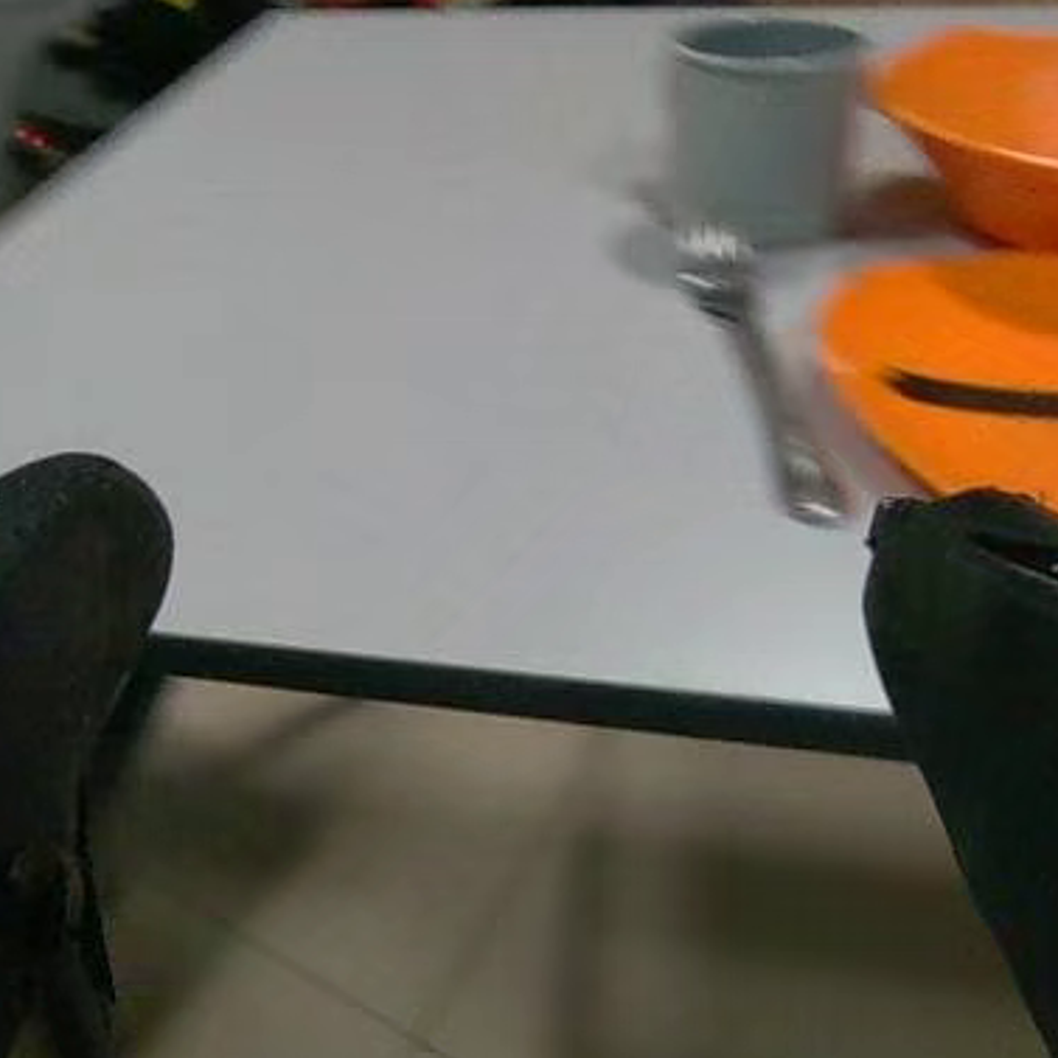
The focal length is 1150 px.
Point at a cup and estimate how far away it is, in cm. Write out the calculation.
Position in the image: (764, 88)
Endpoints: (672, 126), (849, 137)
Apparent size = √((849 − 672)² + (137 − 126)²) = 177 px
True size ≈ 7.3 cm
Distance = focal length × true size ÷ apparent size = 1150 × 7.3 ÷ 177 = 47.4 cm
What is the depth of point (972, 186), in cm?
45.0
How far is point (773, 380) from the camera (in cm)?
40.5
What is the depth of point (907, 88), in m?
0.51
